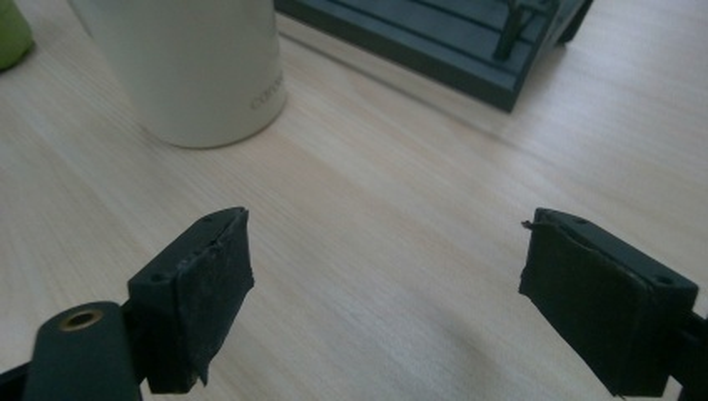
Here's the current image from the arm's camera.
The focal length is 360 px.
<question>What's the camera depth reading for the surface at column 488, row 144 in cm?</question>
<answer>17.8 cm</answer>
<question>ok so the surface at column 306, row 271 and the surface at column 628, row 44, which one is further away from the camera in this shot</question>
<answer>the surface at column 628, row 44</answer>
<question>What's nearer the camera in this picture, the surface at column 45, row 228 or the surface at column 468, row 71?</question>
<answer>the surface at column 45, row 228</answer>
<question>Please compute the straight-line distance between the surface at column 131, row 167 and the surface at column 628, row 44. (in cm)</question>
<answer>30.6 cm</answer>
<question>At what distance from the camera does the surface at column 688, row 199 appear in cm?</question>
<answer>15.7 cm</answer>
